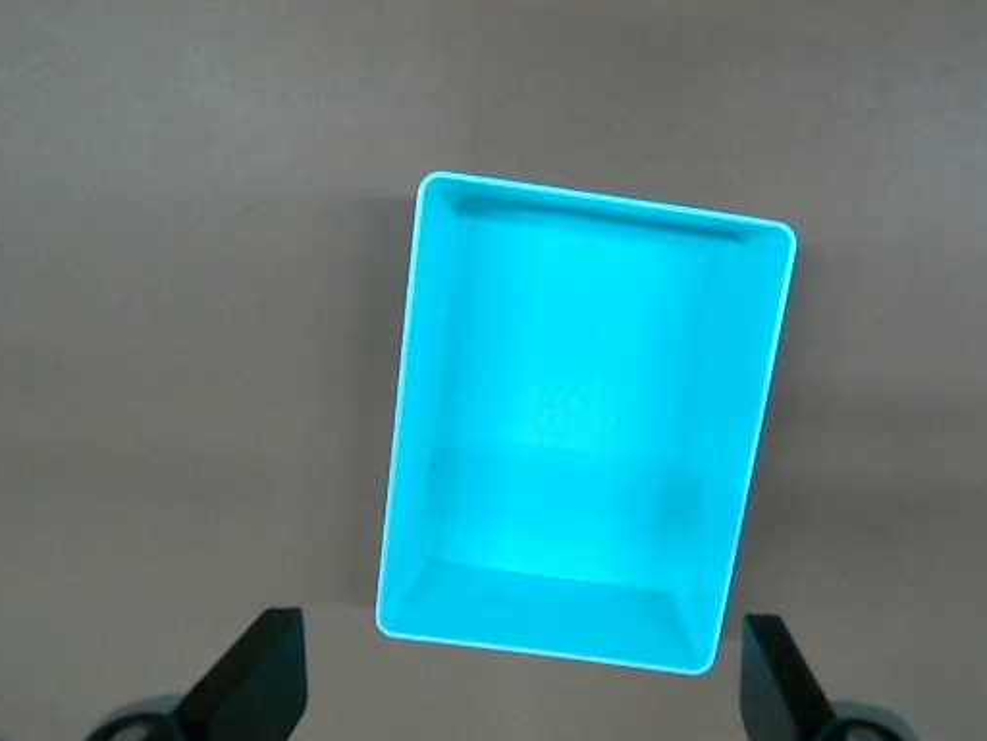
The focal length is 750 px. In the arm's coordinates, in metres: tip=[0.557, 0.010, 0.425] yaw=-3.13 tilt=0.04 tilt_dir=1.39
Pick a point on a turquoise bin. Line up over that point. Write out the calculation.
Turquoise bin: pixel (594, 334)
Spot straight below the gripper: (564, 349)
Error right in the picture: about 0.023 m
Error up in the picture: about 0.012 m
Picture right, in the arm's axes = (cos(yaw), sin(yaw)) = (cos(-3.13), sin(-3.13)) = (-1.000, -0.012)
Picture up, in the arm's axes = (-sin(yaw), cos(yaw)) = (0.012, -1.000)
Move = error right * picture right + error up * picture up = 0.023 * (-1.000, -0.012) + 0.012 * (0.012, -1.000) = (-0.023, -0.012) m
New position = tip + move = (0.557, 0.010) + (-0.023, -0.012) = (0.534, -0.002) m
Distance to move = sqrt((-0.023)^2 + (-0.012)^2) = 0.026 m
Already lined up (within 0.02 m)? 0.026 >= 0.02, so no
